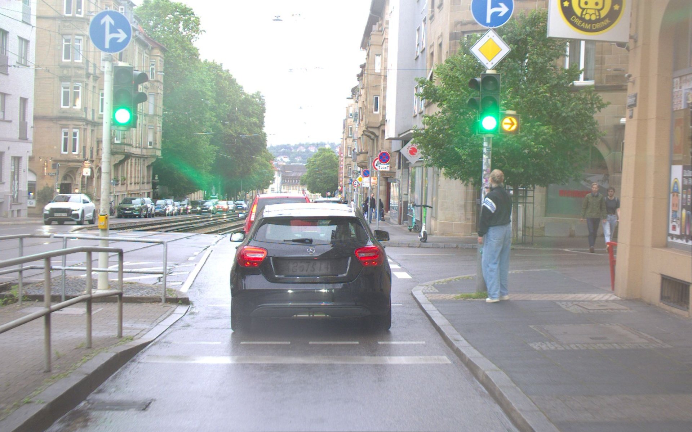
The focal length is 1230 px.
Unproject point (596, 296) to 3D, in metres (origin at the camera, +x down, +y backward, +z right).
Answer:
(1.13, -16.64, 3.41)

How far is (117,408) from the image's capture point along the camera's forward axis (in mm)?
8937

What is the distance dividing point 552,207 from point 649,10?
26.1m

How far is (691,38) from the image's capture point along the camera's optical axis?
15279 millimetres

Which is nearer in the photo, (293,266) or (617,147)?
(293,266)

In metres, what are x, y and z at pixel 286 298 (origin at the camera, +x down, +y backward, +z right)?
(0.89, -12.83, -0.59)

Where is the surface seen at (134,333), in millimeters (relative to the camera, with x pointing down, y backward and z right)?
(1292, -13185, -2235)

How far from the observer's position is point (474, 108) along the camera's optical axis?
114 ft

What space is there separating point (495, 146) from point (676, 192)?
748 inches

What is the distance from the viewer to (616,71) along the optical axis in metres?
39.7

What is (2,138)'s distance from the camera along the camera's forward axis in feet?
226

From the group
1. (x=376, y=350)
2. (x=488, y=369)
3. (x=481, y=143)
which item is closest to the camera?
(x=488, y=369)

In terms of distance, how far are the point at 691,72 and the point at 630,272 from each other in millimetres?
2752

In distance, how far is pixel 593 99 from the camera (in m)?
36.0

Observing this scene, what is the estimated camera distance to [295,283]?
1287 cm

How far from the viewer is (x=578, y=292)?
17375mm

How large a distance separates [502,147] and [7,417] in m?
27.9

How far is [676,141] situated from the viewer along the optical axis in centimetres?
1538

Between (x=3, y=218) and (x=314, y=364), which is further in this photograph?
(x=3, y=218)

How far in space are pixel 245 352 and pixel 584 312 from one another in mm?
4546

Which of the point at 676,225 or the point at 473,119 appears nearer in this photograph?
the point at 676,225

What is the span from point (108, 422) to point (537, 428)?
2.89 meters

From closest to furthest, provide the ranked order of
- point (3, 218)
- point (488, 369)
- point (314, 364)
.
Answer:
1. point (488, 369)
2. point (314, 364)
3. point (3, 218)
